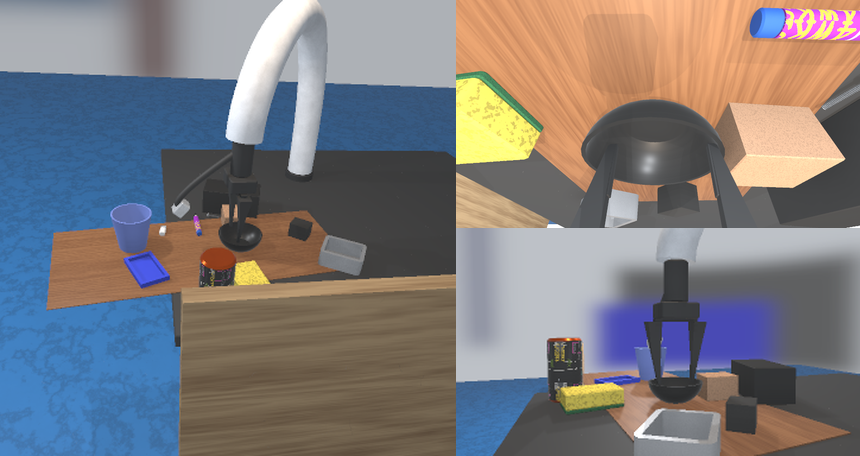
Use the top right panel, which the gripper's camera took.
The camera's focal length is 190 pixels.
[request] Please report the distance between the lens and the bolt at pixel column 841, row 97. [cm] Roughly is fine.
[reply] 13
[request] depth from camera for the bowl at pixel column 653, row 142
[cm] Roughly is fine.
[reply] 18
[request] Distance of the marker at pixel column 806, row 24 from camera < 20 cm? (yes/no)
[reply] Yes.
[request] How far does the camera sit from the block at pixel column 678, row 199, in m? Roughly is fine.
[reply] 0.25
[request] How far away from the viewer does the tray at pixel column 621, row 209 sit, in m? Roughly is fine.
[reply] 0.29
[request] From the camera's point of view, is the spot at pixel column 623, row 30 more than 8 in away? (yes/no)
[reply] No.
